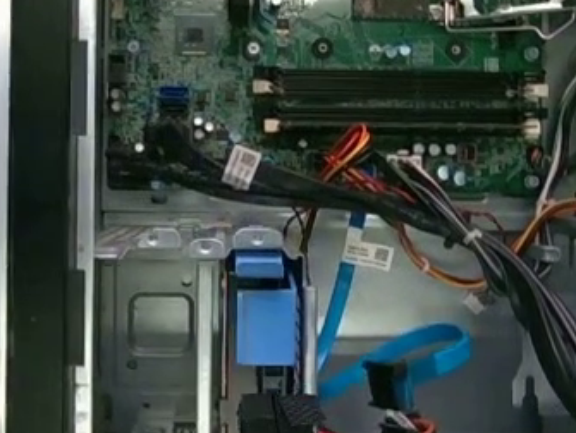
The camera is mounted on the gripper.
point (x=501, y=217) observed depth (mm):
398
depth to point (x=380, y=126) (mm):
372
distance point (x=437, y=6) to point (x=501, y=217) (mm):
125
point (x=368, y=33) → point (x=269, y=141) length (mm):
83
